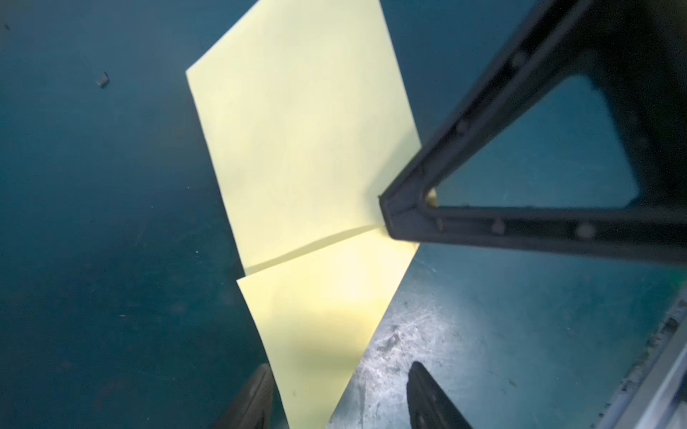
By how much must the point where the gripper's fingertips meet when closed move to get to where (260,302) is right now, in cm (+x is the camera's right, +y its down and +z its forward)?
(-4.3, -1.2, 3.7)

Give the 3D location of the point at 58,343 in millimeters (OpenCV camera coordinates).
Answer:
(-143, 56, 121)

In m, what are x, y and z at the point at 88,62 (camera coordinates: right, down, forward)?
(-0.151, -0.091, 0.143)

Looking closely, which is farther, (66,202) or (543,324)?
(543,324)

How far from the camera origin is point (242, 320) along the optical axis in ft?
0.429

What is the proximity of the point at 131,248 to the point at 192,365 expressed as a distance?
0.068 metres

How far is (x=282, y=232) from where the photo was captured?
0.134 meters

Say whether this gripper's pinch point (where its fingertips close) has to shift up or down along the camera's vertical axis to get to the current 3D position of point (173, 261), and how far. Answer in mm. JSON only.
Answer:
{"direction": "up", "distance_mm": 32}

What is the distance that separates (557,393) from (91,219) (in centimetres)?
28.9

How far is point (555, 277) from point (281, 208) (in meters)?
0.181

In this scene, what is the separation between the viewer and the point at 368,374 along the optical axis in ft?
0.440

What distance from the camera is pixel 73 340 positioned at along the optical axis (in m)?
0.121

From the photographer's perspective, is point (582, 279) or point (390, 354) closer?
point (390, 354)

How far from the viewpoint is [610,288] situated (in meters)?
0.162

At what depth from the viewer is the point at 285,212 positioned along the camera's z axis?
135 mm

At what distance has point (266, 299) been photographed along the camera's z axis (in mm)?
131

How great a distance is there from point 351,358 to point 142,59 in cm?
20.8

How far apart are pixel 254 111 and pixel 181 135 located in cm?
4.5

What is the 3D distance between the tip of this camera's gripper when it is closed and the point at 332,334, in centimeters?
3.7

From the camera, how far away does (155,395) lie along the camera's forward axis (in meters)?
0.122

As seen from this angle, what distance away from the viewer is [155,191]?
13.7cm

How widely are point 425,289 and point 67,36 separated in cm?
25.9

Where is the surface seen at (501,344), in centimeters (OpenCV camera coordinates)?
(9.9, 6.8, 14.7)

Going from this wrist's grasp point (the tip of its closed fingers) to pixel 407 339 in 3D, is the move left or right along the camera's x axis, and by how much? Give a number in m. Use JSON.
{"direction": "right", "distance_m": 0.040}
